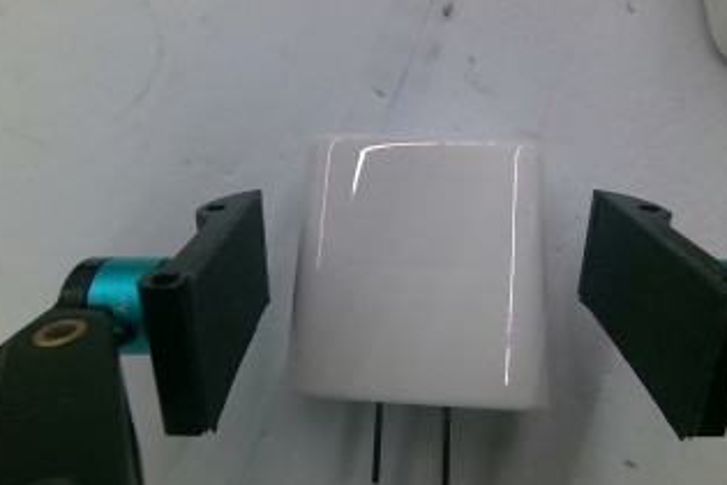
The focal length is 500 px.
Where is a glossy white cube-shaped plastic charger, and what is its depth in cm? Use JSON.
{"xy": [418, 326], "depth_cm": 8.8}
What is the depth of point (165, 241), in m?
0.121
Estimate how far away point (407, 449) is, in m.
0.109
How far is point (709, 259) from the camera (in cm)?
7.1
